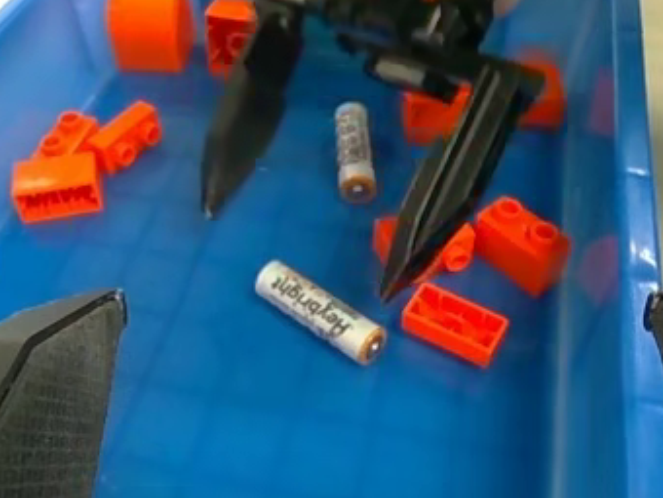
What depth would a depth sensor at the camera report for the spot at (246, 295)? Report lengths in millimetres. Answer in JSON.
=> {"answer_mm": 258}
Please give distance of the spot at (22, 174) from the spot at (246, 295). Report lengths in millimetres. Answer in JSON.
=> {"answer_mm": 95}
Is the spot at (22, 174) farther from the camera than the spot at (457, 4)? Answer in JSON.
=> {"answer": true}
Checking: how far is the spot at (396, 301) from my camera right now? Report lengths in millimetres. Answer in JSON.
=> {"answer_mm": 255}
